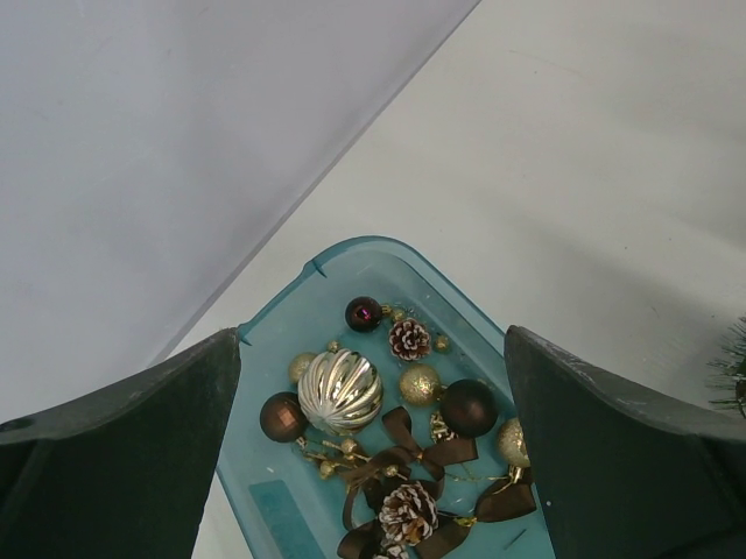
Considering the tray seen at 286,507 and the pinecone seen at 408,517, the object farther from the gripper's fingertips is the tray.
Measured from the gripper's fingertips, the closer of the gold glitter ball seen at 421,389 and the dark brown ball ornament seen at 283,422 is the gold glitter ball.
